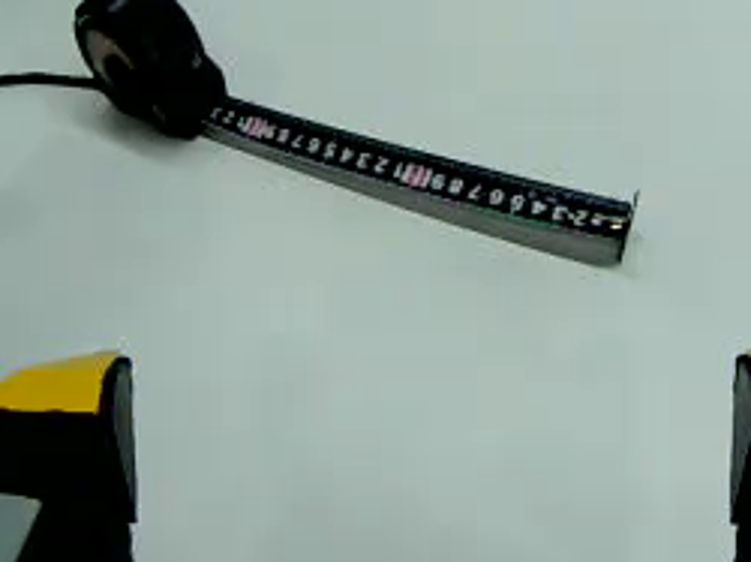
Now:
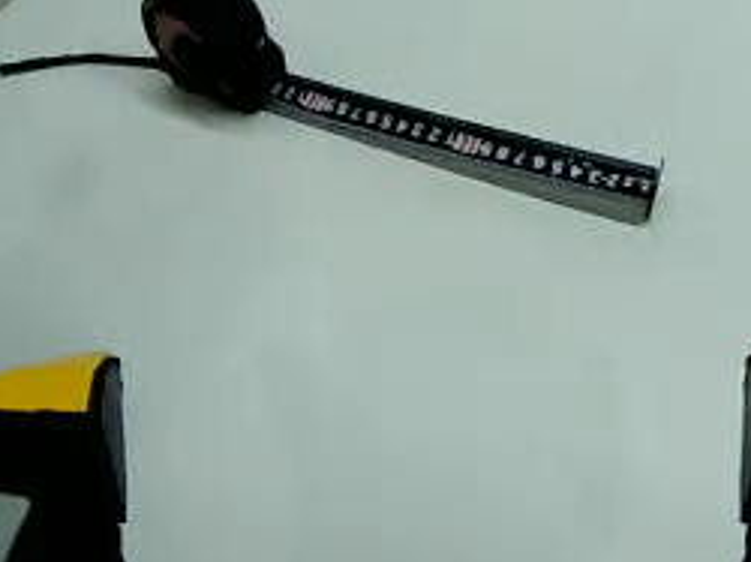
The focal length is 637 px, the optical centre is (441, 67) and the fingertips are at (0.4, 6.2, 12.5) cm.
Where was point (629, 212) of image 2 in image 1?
[599, 253]
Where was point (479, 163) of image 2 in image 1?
[430, 198]
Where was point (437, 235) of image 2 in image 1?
[383, 279]
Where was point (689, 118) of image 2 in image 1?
[668, 142]
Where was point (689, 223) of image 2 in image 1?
[666, 262]
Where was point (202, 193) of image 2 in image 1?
[141, 224]
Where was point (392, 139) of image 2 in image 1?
[335, 170]
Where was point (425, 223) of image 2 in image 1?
[379, 261]
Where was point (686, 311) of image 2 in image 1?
[665, 351]
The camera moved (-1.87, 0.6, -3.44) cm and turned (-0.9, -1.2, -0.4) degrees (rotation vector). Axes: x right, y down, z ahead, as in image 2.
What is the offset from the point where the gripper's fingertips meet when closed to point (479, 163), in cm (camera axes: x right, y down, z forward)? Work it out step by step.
Match in image 1: (430, 198)
Lens distortion: small
With the camera's turn undone = (430, 198) rotated by (0.9, 1.2, 0.4) degrees = (442, 188)
Disparity in x = 442 − 479 = -37 px
Pixels from centre = 442 − 441 = 1 px
Depth = (focal length × move right − pixels from centre × move ahead) / disparity = (637 × (-1.87) − 1 × (-3.44)) / (-37) = (-1191.19 − (-3.44)) / (-37) = -1187.75 / (-37) = 32.1 cm
Right of the camera = (x − centre x) × depth / focal length = (479 − 441) × 32.1 / 637 = 1.9 cm
Down from the camera = (y − centre y) × depth / focal length = (163 − 67) × 32.1 / 637 = 4.8 cm
Offset = (right, down, depth) − fingertips = (1.9, 4.8, 32.1) − (0.4, 6.2, 12.5) = (1.5, -1.4, 19.6) cm
If I closed now, would that point be between the fingertips? no
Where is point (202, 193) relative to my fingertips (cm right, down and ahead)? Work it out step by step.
Match in image 1: (141, 224)
Lens distortion: too large to triangulate
Depth ≈ 33.4 cm
Right of the camera ≈ -13.4 cm
Down from the camera ≈ 7.1 cm
Offset = (right, down, depth) − fingertips = (-13.4, 7.1, 33.4) − (0.4, 6.2, 12.5) = (-13.8, 0.9, 20.9) cm
If I closed now, would that point be between the fingertips? no
